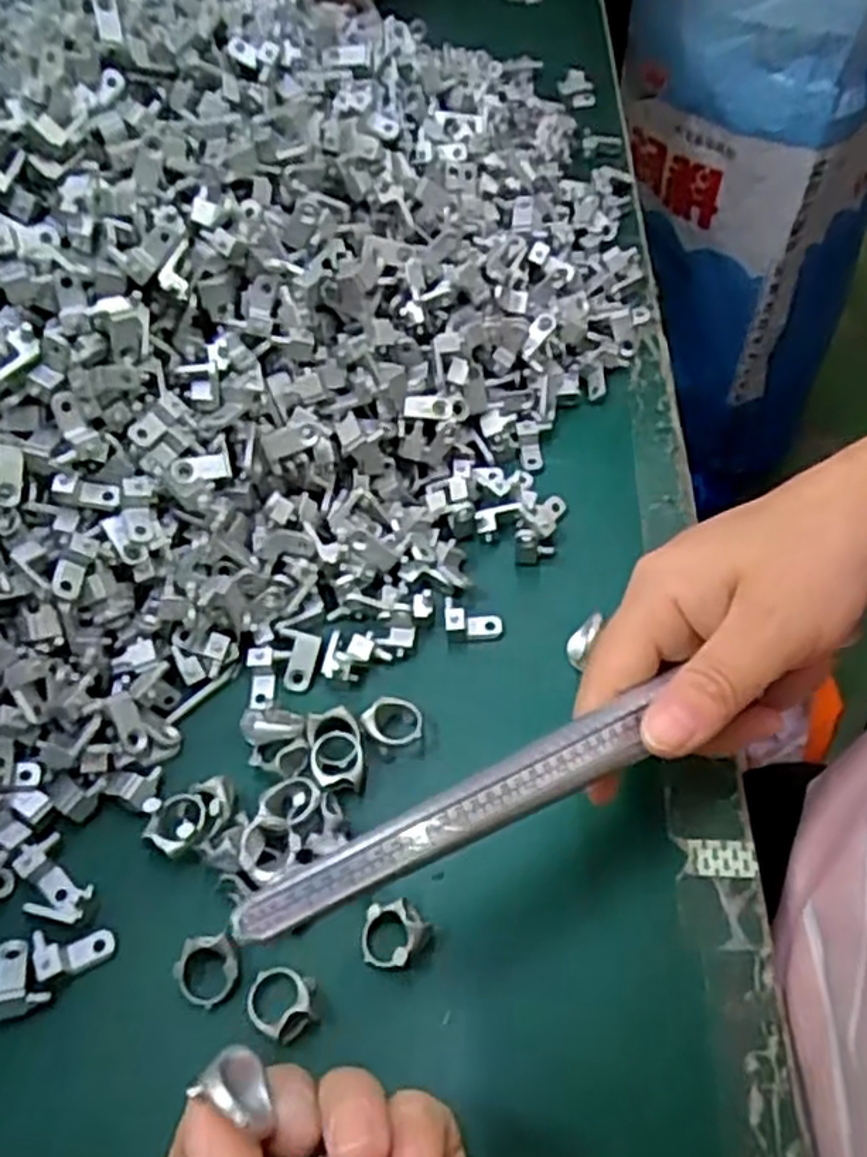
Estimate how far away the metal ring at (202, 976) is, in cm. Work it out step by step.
Endpoints: (206, 935), (206, 1010)
Real span ≈ 2.5 cm
Span in the image = 1010 − 935 = 75 px
Focal length ≈ 890 px
Depth = focal length × real span ÷ span in the image = 890 × 2.5 ÷ 75 = 29.7 cm
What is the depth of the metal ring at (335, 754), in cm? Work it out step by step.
Endpoints: (331, 708), (340, 790)
Real span ≈ 3.0 cm
Span in the image = √((340 − 331)² + (790 − 708)²) = 82 px
Depth = focal length × real span ÷ span in the image = 890 × 3.0 ÷ 82 = 32.6 cm
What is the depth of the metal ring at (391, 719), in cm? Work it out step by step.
Endpoints: (360, 722), (423, 722)
Real span ≈ 2.4 cm
Span in the image = 423 − 360 = 63 px
Depth = focal length × real span ÷ span in the image = 890 × 2.4 ÷ 63 = 33.9 cm
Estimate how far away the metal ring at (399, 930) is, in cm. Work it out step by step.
Endpoints: (396, 899), (396, 971)
Real span ≈ 2.4 cm
Span in the image = 971 − 899 = 72 px
Depth = focal length × real span ÷ span in the image = 890 × 2.4 ÷ 72 = 29.7 cm
